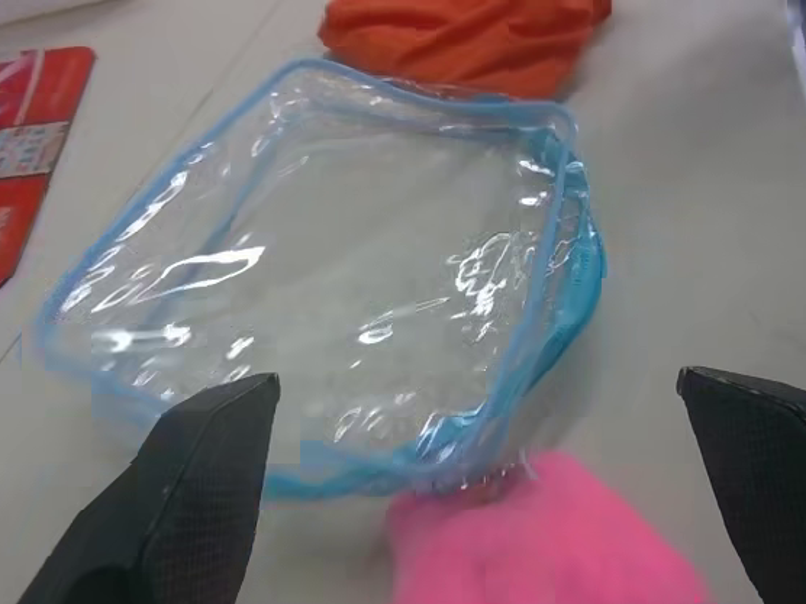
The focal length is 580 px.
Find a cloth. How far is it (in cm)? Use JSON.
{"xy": [500, 47], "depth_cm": 36.0}
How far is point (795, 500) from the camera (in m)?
0.071
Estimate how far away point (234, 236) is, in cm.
30.3
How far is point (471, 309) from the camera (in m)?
0.257
